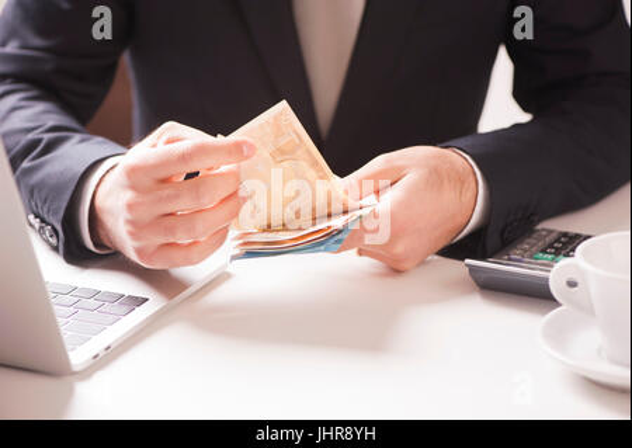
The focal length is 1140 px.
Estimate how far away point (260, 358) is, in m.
0.82
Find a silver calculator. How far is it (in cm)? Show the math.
Pixel: (525, 263)
Edges: (476, 284), (590, 236)
Apparent size = √((590 - 476)² + (284 - 236)²) = 124 px
Real size ≈ 9.8 cm
Distance = focal length · real size / apparent size = 1140 · 9.8 / 124 = 90.1 cm
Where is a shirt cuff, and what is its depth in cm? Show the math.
Pixel: (89, 200)
Edges: (86, 246), (99, 162)
Apparent size = √((99 - 86)² + (246 - 162)²) = 85 px
Real size ≈ 7.5 cm
Distance = focal length · real size / apparent size = 1140 · 7.5 / 85 = 100.6 cm
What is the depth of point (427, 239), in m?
0.97
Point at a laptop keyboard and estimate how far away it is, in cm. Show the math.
Pixel: (89, 311)
Edges: (55, 313), (148, 299)
Apparent size = √((148 - 55)² + (313 - 299)²) = 94 px
Real size ≈ 7.3 cm
Distance = focal length · real size / apparent size = 1140 · 7.3 / 94 = 88.5 cm
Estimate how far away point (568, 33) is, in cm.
126.4
